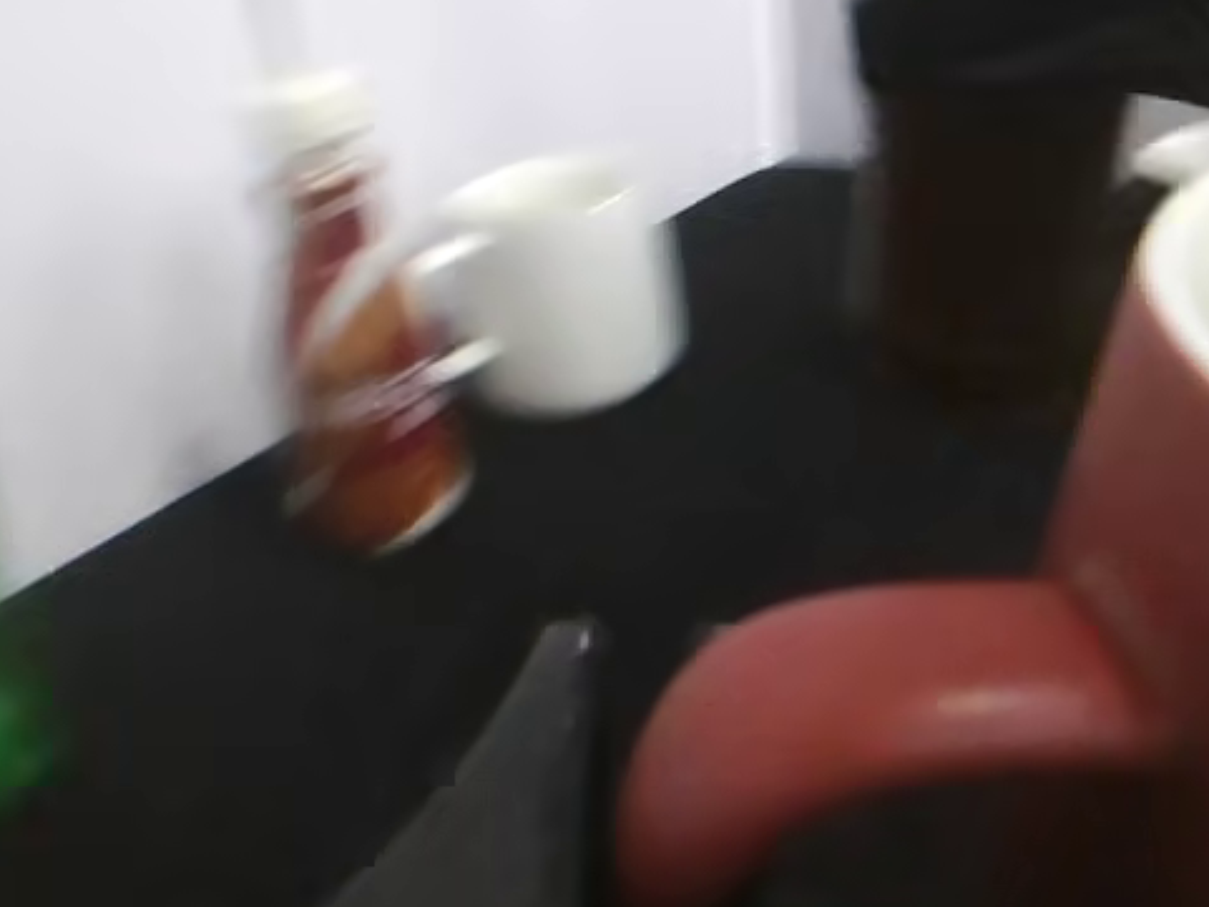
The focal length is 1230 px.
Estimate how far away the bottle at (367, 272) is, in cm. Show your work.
True size ≈ 16.1 cm
Endpoints: (356, 79), (383, 550)
Size in pixels = √((383 − 356)² + (550 − 79)²) = 472 px
Depth = focal length × true size ÷ size in pixels = 1230 × 16.1 ÷ 472 = 42.0 cm
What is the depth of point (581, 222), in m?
0.506
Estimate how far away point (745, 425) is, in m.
0.501
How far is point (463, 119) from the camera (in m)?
0.605
